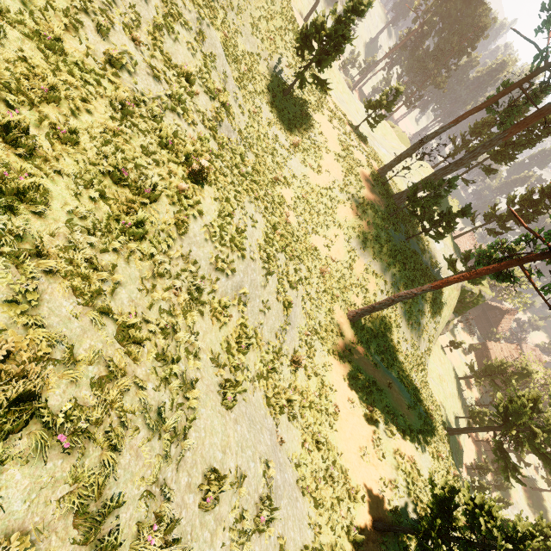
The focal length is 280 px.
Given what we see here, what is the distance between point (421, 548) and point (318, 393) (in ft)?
20.6

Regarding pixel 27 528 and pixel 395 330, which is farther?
pixel 395 330

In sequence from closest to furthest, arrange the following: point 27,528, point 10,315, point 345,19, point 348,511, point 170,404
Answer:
point 27,528
point 10,315
point 170,404
point 348,511
point 345,19

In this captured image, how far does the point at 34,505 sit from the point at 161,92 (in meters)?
9.83

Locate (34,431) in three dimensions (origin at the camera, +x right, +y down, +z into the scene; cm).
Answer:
(-226, 146, 257)

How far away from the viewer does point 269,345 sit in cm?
1095

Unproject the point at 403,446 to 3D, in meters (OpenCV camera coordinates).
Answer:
(6.60, 8.82, 14.22)

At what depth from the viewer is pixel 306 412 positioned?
40.2 ft

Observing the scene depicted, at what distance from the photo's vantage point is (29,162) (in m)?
4.34

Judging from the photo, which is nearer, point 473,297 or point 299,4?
point 473,297

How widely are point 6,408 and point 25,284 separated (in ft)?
4.70

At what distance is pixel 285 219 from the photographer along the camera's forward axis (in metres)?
17.9

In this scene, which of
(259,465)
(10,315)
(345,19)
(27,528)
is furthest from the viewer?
(345,19)

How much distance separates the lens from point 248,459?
247 inches

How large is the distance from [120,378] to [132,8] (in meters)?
11.1

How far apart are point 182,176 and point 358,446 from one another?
45.6ft

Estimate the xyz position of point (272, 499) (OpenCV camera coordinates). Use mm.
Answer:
(-73, 5454, 6699)

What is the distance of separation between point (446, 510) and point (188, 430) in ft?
34.0

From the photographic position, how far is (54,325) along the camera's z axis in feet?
11.1

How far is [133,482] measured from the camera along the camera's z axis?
3.33 m

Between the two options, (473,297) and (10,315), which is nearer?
(10,315)

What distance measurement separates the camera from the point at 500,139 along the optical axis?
2461 centimetres

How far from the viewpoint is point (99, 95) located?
6.52 m
